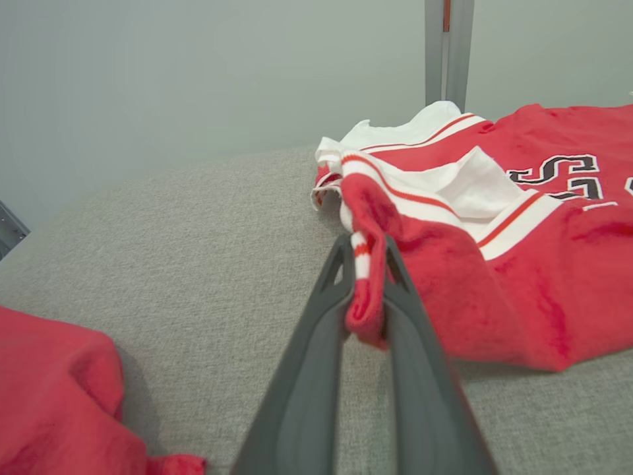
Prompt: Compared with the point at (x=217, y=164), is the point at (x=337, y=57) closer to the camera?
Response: no

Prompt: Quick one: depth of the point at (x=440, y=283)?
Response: It's roughly 0.114 meters from the lens.

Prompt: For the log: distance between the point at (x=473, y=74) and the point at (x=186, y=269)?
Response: About 0.593 meters.

